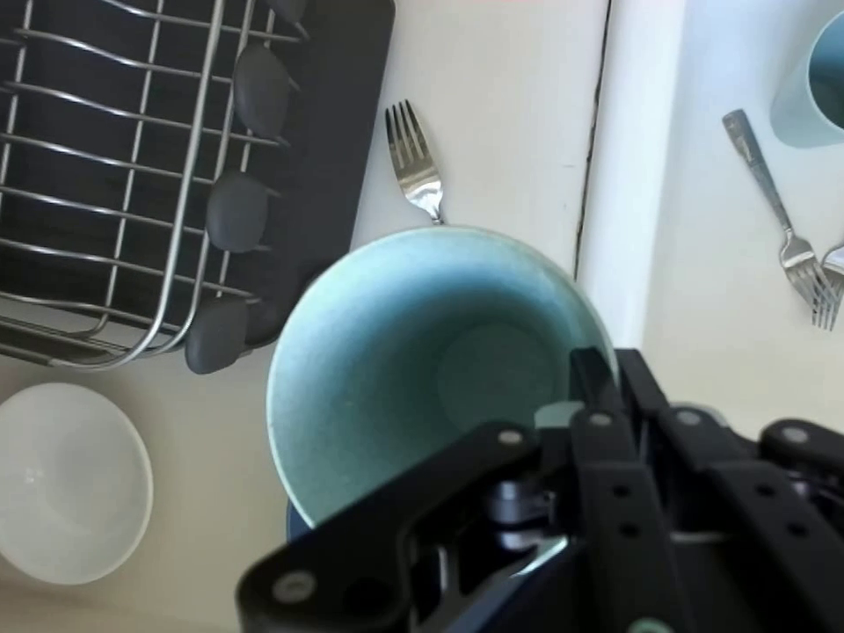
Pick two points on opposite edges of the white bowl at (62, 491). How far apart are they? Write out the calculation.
True span ≈ 13.6 cm
Opposite edges: (61, 383), (61, 584)
Apparent span = 584 − 383 = 201 px
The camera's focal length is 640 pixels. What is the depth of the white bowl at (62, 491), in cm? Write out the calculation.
Distance = focal length × true span ÷ apparent span = 640 × 13.6 ÷ 201 = 43.3 cm
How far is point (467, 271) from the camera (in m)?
0.194
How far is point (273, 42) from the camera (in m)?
0.355
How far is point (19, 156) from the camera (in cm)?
40.2
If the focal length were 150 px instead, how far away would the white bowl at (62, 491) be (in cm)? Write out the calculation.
Distance = focal length × true span ÷ apparent span = 150 × 13.6 ÷ 201 = 10.1 cm
